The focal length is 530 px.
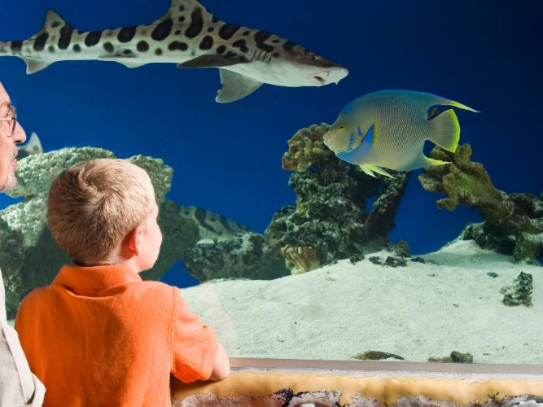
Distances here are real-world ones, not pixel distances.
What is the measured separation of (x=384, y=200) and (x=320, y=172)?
386 mm

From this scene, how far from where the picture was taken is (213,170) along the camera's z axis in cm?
278

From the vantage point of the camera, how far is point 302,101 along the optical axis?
8.83 feet

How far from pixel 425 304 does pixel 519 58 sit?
133 cm

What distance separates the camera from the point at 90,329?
129 cm

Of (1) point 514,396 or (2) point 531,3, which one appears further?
(2) point 531,3

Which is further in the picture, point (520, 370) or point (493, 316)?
point (493, 316)

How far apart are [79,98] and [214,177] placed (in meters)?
0.83

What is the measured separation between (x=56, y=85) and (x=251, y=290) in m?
1.49

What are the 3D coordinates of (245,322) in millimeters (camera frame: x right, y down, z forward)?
(-132, 595, 2619)

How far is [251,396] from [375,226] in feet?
5.19

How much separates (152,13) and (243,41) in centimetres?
49

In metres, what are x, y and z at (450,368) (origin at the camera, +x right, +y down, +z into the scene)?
(0.63, 0.59, 1.93)

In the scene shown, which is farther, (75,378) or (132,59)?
(132,59)

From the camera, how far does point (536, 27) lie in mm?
2683

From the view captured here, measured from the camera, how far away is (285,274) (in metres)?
2.93

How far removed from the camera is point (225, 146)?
109 inches

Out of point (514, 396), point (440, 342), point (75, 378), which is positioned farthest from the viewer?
point (440, 342)

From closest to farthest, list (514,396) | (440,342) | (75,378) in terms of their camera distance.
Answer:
(75,378), (514,396), (440,342)

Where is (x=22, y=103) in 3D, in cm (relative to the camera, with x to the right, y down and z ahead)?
(-130, -52, 265)

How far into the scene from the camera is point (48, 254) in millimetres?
2760

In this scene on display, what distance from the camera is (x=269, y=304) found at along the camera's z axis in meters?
2.74

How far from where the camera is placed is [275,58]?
2.63 metres
